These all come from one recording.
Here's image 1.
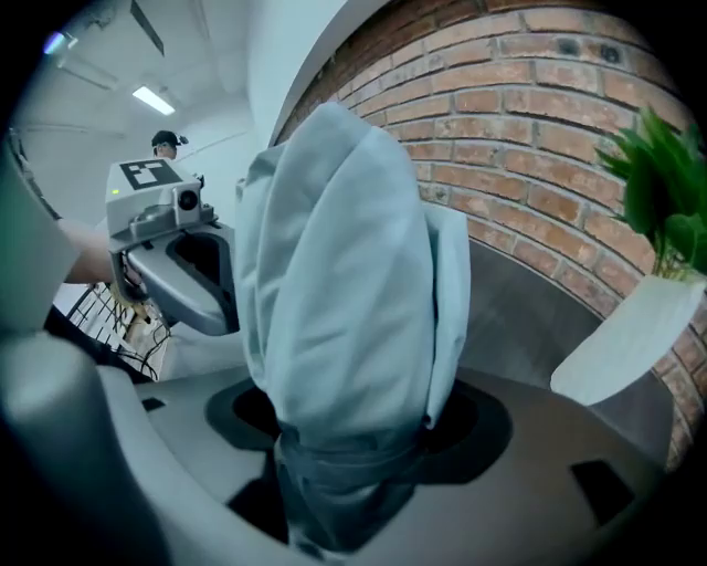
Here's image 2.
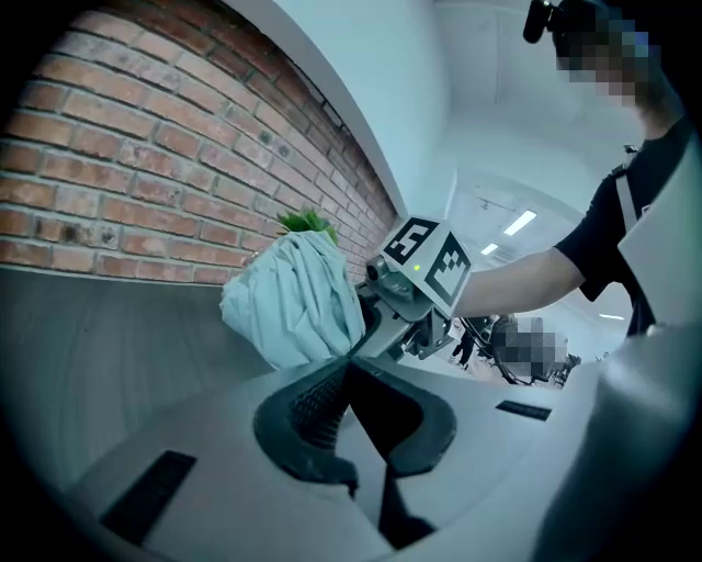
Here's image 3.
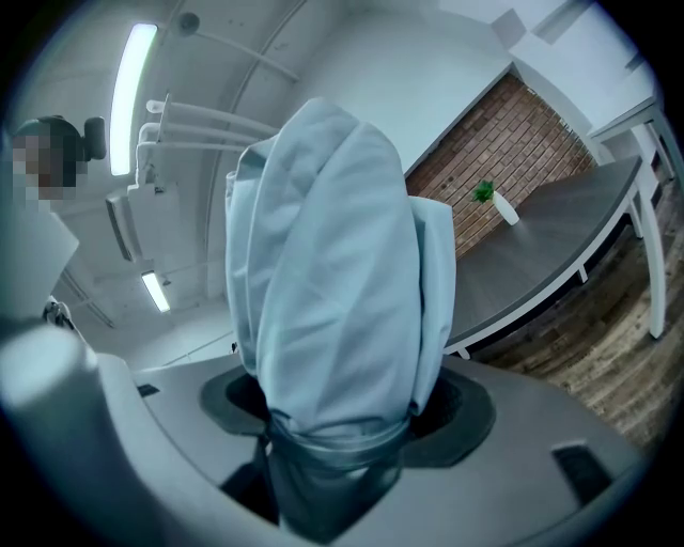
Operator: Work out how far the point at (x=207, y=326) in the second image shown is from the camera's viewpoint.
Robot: About 26.4 centimetres.
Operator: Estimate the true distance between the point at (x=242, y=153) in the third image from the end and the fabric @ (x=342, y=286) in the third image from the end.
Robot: About 434.2 centimetres.
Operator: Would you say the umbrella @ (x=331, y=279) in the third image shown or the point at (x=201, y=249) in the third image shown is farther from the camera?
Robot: The point at (x=201, y=249) in the third image shown.
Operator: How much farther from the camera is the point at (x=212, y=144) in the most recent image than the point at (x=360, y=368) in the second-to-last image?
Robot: 101.1 centimetres.
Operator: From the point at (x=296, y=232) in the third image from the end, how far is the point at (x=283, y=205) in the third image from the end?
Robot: About 1.0 centimetres.
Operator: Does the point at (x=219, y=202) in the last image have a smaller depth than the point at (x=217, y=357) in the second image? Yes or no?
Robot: No.
